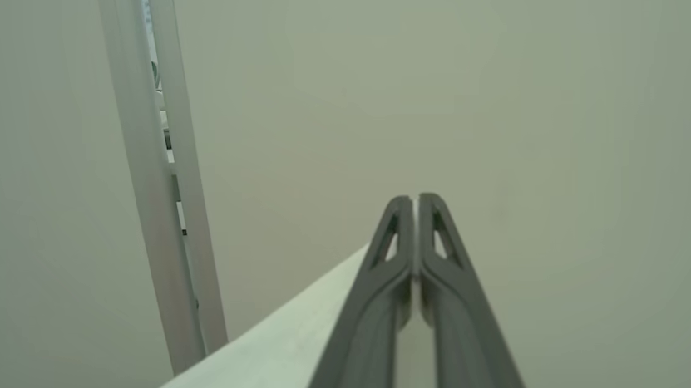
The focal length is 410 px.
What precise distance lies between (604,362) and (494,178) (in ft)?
0.876

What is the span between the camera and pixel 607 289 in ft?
1.457

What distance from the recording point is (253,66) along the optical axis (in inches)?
18.25

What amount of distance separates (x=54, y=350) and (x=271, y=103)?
16.84 inches

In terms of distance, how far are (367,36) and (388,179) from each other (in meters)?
0.158

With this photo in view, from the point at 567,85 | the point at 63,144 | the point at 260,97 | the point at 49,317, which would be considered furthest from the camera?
the point at 49,317

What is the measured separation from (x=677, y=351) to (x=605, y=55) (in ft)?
1.198

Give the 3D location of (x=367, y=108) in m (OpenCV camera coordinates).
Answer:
(0.025, -0.095, 0.449)

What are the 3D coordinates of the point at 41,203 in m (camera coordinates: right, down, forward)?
(-0.362, 0.011, 0.533)

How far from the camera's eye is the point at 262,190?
1.596 feet

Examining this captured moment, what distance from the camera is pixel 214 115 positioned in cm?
48.1

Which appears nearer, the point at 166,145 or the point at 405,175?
the point at 405,175

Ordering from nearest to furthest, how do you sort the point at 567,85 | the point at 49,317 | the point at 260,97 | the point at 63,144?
the point at 567,85 < the point at 260,97 < the point at 63,144 < the point at 49,317

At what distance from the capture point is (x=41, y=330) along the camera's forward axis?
567mm

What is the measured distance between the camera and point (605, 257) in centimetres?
43.7

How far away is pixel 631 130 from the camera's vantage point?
1.329 ft

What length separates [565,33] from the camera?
396 millimetres

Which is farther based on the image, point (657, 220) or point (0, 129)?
point (0, 129)

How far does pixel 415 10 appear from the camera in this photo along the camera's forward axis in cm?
41.9

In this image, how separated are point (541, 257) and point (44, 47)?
622mm

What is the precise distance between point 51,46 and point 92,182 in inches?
6.37

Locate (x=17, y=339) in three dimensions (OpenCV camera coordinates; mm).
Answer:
(-416, 186, 575)
